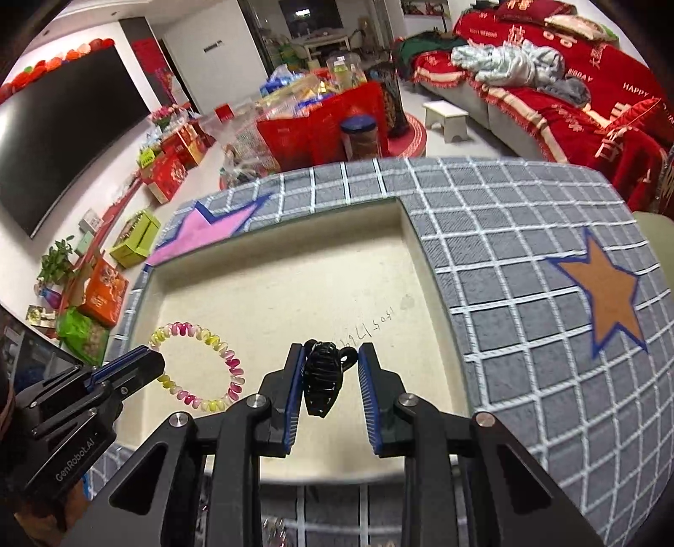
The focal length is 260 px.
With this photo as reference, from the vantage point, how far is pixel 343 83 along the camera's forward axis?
2.469 ft

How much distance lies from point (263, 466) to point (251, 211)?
0.29 metres

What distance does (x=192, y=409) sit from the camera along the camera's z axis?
0.595 ft

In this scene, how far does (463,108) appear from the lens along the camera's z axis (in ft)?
3.91

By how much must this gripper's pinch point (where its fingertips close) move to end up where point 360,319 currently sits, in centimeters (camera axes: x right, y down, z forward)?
(2.2, -1.2, 6.7)

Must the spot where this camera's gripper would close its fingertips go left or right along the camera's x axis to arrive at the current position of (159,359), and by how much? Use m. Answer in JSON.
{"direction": "left", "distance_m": 0.116}

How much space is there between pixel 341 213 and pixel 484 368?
0.576ft

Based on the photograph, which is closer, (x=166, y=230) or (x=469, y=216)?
(x=469, y=216)

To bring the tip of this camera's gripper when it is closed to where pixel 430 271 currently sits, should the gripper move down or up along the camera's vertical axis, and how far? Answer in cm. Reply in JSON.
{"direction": "up", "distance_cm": 4.8}

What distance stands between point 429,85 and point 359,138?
1.74 m

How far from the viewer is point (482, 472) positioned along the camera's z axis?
1.74 inches

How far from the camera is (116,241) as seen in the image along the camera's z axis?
4.337 ft

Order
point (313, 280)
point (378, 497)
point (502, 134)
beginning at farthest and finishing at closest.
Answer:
point (502, 134)
point (313, 280)
point (378, 497)

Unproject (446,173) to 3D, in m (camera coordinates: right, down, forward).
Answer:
(0.143, -0.141, 0.274)

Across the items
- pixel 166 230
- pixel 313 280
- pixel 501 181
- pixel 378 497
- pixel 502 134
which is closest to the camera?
pixel 378 497

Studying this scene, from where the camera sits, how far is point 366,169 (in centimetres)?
30.7

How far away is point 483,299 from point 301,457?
180 millimetres

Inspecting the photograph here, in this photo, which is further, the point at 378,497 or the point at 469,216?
the point at 469,216

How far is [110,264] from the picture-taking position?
1283 millimetres

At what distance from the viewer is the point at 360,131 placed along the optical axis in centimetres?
53.1

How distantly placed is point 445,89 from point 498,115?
2.217 feet

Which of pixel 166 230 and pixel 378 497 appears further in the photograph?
pixel 166 230

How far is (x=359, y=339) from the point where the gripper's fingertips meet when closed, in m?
0.06

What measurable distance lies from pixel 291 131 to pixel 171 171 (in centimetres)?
185.1

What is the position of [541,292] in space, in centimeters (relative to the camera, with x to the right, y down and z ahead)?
(18.1, 0.4, 16.7)

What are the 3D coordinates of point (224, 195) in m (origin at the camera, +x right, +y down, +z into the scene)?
(-0.163, -0.144, 0.360)

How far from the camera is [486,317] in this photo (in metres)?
0.17
